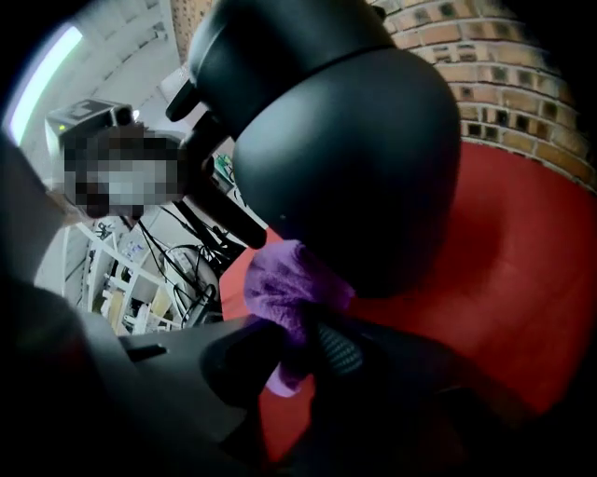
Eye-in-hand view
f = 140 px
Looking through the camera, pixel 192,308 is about 18.0 inches away.
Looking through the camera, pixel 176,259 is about 17.4 inches away.
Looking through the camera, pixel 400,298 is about 4.3 inches away.
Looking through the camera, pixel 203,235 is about 20.6 inches away.
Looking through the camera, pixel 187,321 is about 17.0 inches away.
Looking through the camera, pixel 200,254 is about 20.7 inches away.
